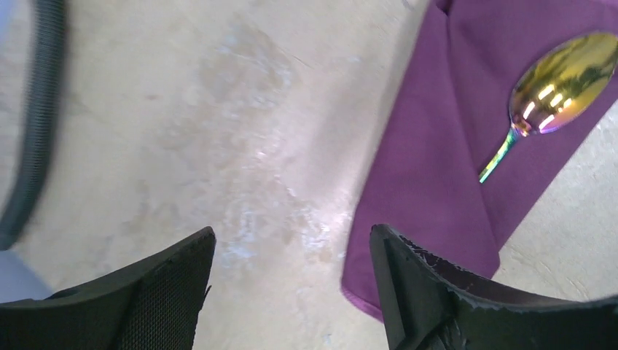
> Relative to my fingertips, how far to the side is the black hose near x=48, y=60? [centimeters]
24.6 cm left
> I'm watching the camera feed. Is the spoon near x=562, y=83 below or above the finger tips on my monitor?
above
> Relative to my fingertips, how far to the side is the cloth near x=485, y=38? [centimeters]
11.6 cm right
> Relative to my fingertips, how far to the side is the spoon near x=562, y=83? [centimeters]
16.1 cm right
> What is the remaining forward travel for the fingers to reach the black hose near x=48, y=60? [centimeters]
20.2 cm
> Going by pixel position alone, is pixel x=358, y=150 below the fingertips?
no
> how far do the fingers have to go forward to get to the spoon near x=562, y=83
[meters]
0.090 m
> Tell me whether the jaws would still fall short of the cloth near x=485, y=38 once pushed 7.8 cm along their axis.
yes
